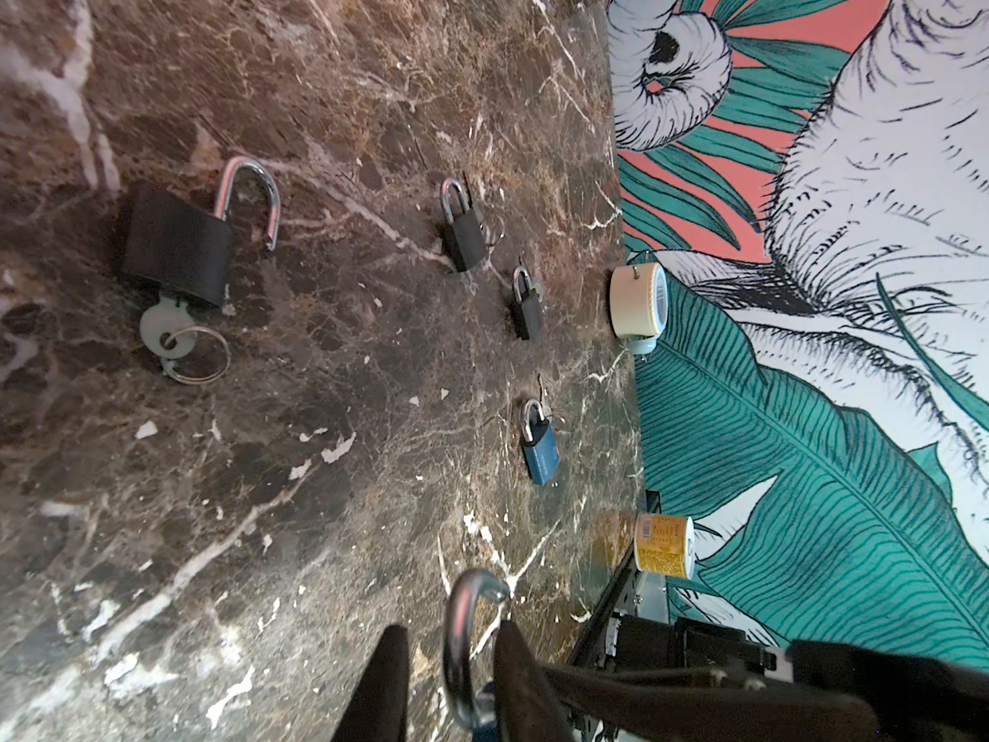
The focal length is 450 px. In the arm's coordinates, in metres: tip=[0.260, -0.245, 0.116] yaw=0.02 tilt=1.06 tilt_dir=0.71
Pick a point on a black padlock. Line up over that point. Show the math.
Black padlock: pixel (175, 243)
Spot straight below the gripper: (441, 648)
Error right in the picture ≈ -0.019 m
Error up in the picture ≈ 0.098 m
Picture right, in the arm's axes = (cos(yaw), sin(yaw)) = (cos(0.02), sin(0.02)) = (1.000, 0.020)
Picture up, in the arm's axes = (-sin(yaw), cos(yaw)) = (-0.020, 1.000)
Move = error right × picture right + error up × picture up = -0.019 × (1.000, 0.020) + 0.098 × (-0.020, 1.000) = (-0.021, 0.098) m
Goal = tip + move = (0.260, -0.245) + (-0.021, 0.098) = (0.239, -0.147) m
Length of the move = √((-0.021)² + 0.098²) = 0.100 m
Already lined up (within 0.02 m)? 0.100 ≥ 0.02, so no
